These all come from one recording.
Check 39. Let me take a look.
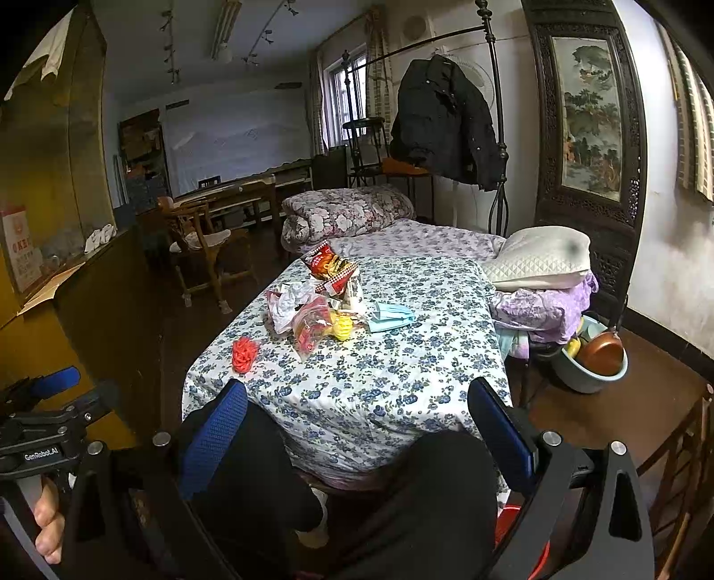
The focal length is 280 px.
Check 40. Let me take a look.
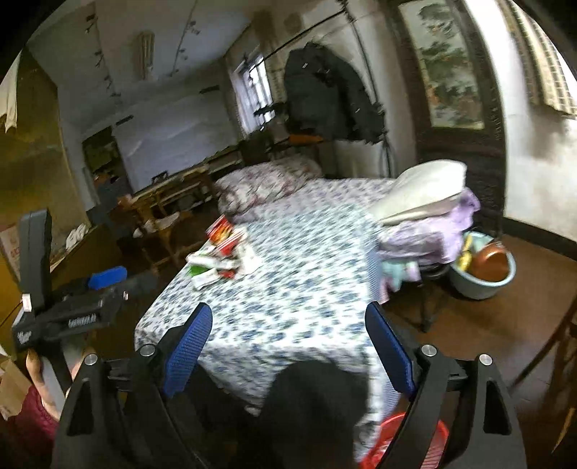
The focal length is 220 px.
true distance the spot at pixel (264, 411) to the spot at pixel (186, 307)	11 inches
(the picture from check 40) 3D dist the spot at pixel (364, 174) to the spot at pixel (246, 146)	92 inches
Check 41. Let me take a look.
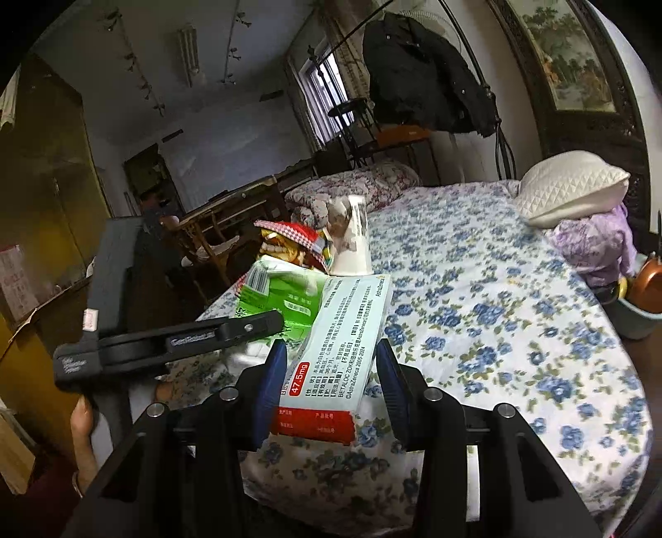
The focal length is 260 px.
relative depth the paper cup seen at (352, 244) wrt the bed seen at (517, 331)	4 inches
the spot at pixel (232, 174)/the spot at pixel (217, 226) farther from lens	the spot at pixel (232, 174)
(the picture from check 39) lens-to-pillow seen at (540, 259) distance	26 inches
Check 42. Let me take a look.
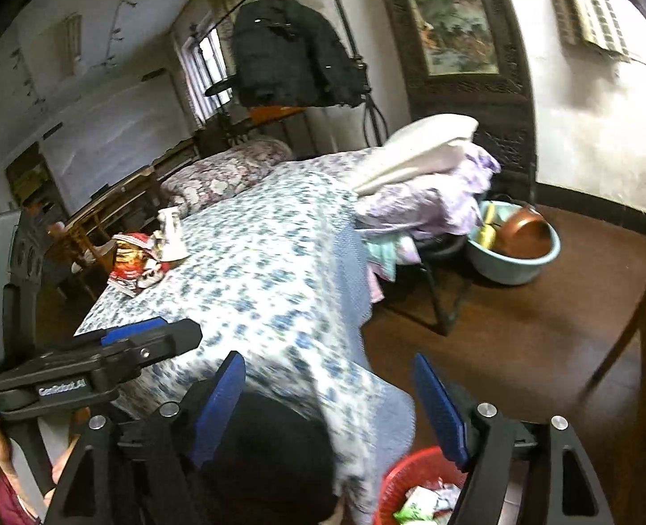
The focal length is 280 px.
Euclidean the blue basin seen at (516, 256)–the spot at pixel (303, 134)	67 inches
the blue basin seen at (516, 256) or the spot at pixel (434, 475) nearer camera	the spot at pixel (434, 475)
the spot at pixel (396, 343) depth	30 inches
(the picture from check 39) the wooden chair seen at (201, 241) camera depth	52 inches
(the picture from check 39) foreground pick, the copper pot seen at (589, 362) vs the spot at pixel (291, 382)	the spot at pixel (291, 382)
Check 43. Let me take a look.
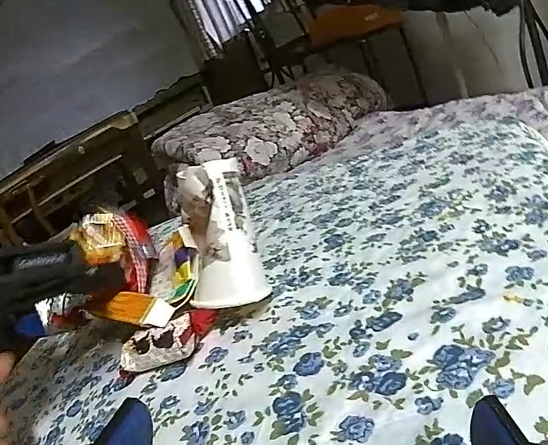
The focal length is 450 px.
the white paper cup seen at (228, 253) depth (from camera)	10 inches
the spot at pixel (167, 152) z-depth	59 inches
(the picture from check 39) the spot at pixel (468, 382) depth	13 inches
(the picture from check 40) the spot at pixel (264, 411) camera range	9 inches
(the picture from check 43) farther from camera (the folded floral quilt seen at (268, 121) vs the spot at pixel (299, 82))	the spot at pixel (299, 82)
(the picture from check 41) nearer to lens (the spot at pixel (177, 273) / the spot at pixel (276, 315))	the spot at pixel (276, 315)
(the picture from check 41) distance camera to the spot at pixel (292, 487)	4 inches
